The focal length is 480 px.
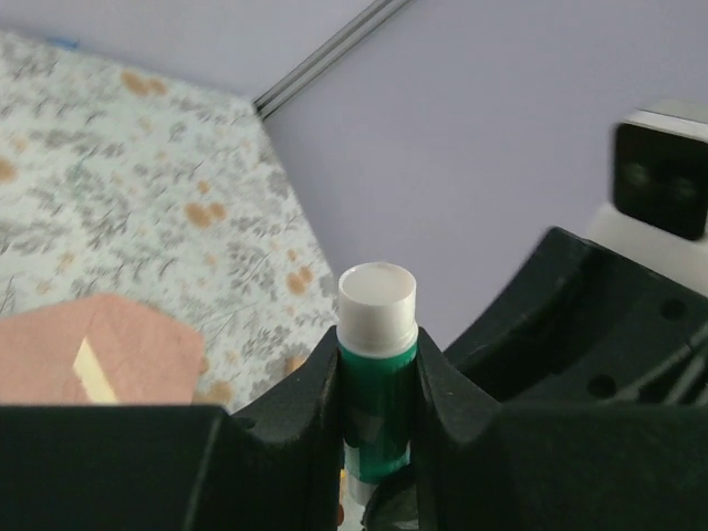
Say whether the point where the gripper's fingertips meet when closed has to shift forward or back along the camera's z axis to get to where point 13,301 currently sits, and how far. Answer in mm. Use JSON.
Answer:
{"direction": "forward", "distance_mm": 278}

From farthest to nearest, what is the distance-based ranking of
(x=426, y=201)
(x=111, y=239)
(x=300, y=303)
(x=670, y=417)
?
(x=426, y=201) > (x=300, y=303) > (x=111, y=239) > (x=670, y=417)

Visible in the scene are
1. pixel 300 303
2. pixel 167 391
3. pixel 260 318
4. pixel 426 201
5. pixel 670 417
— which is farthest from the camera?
pixel 426 201

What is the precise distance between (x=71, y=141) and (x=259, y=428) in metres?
0.585

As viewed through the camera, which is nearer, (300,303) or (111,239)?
(111,239)

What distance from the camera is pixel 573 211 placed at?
0.721 metres

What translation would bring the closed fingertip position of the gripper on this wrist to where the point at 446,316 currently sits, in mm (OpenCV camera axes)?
(156, 71, 688)

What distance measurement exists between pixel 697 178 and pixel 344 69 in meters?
0.795

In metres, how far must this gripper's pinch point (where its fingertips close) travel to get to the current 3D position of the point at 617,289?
0.089

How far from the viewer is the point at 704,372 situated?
149 millimetres

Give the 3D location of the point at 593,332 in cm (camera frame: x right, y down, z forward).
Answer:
(8.7, 2.4, 16.5)

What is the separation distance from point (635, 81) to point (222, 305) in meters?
0.658

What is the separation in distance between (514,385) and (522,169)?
2.120 feet

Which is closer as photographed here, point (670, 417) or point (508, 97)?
point (670, 417)

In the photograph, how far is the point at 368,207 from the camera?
0.878 m

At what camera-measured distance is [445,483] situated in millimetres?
71

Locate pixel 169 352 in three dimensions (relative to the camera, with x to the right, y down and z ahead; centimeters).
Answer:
(-19.4, 9.2, 51.7)

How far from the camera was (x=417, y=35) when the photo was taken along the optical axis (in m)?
0.797

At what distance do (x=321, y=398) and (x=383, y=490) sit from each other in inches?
2.11

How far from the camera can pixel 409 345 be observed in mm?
111

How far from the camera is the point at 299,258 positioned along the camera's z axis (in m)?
0.792

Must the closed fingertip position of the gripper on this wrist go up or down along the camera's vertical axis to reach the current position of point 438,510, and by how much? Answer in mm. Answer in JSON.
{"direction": "down", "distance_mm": 22}

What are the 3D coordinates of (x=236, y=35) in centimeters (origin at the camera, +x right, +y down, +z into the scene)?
(-17.6, -34.5, 73.0)

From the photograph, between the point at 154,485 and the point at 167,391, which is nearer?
the point at 154,485

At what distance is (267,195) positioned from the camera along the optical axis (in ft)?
2.627

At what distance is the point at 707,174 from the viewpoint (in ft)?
0.482

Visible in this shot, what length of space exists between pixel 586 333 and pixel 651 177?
6.2cm
